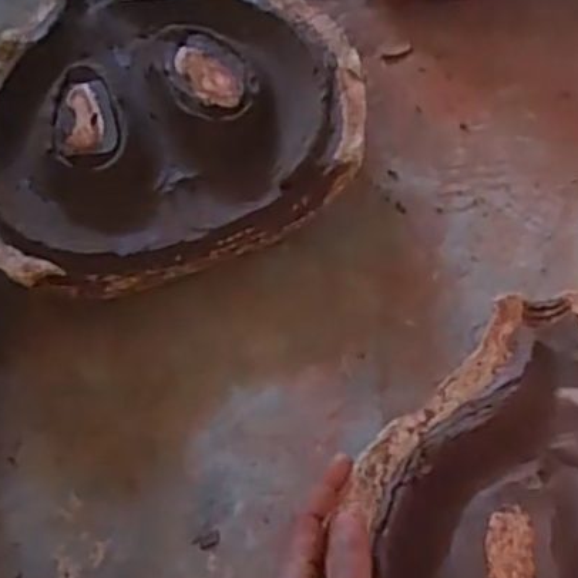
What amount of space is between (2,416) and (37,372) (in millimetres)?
35

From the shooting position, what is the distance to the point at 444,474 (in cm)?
44.5

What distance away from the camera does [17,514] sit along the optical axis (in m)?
0.485

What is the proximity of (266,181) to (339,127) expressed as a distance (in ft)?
0.194

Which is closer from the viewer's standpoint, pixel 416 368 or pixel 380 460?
pixel 380 460

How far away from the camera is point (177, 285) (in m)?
0.546

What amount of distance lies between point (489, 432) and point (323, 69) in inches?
10.32

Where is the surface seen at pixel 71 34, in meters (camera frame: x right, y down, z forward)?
(-0.157, -0.184, 0.587)

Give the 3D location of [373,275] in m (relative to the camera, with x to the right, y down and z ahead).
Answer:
(0.058, -0.009, 0.556)

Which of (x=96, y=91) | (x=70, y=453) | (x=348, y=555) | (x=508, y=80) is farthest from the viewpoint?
(x=508, y=80)

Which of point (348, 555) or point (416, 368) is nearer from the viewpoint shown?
point (348, 555)

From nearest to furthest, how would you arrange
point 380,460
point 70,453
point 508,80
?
1. point 380,460
2. point 70,453
3. point 508,80

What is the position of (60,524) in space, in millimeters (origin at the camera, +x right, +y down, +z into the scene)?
(-137, 141, 485)

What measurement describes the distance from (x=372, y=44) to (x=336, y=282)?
0.209 meters

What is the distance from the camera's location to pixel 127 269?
51.7cm

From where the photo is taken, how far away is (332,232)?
569 mm

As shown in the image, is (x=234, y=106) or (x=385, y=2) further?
(x=385, y=2)

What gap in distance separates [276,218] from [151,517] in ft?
0.681

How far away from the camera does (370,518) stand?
433mm

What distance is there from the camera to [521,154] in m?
0.597

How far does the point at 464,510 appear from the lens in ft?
1.463

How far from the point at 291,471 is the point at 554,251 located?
0.780 ft

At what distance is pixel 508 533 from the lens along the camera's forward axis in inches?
17.03
